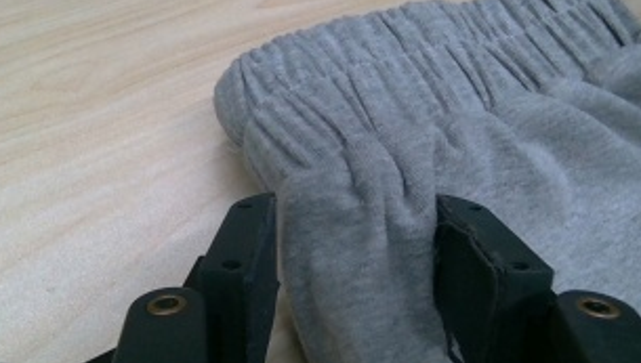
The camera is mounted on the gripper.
Question: Distance between point 621,326 and point 293,137 please
[1] 72mm
[2] 101mm
Answer: [1]

Question: So which is further, point 494,269 or point 396,150?
[1] point 494,269
[2] point 396,150
Answer: [2]

Question: Which one is more distant from the lens: point 621,326 or point 543,59?
[1] point 621,326
[2] point 543,59
Answer: [2]

Question: Guess how far point 293,137 is from the lens.
[1] 283mm
[2] 174mm
[3] 106mm
Answer: [3]

Question: From where this photo was taken, how far away is point 131,164?
[1] 81mm
[2] 140mm
[3] 242mm
[4] 417mm
Answer: [2]

Question: Compute the depth of point 139,84 in camera coordinates.
[1] 76mm
[2] 156mm
[3] 37mm
[4] 18mm
Answer: [2]

Question: Give an estimate of the distance between point 139,84 and point 131,164.
[1] 49mm
[2] 32mm
Answer: [2]

